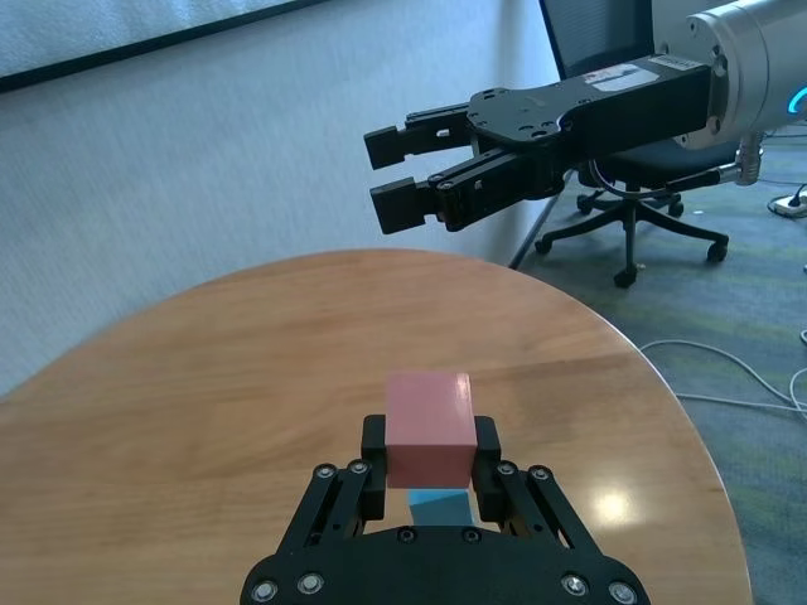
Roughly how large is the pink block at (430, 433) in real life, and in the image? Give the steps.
True span ≈ 3.9 cm
Edges: (430, 372), (430, 487)
Apparent span = 487 - 372 = 115 px
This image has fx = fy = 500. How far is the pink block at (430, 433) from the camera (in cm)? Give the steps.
Distance from the camera = focal length × true span / apparent span = 500 × 3.9 / 115 = 17.0 cm
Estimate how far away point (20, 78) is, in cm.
42.3
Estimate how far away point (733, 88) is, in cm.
20.1
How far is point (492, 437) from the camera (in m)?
0.161
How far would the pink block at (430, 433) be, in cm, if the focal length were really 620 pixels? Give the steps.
Distance from the camera = focal length × true span / apparent span = 620 × 3.9 / 115 = 21.0 cm
